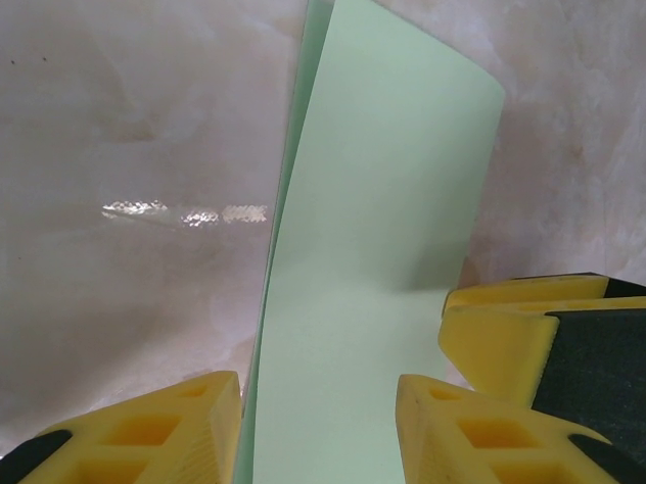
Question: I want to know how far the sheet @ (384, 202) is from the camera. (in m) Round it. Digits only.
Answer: 0.15

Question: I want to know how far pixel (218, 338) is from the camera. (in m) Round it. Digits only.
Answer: 0.12

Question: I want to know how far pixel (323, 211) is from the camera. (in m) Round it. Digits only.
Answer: 0.13

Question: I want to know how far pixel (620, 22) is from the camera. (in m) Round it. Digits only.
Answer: 0.24

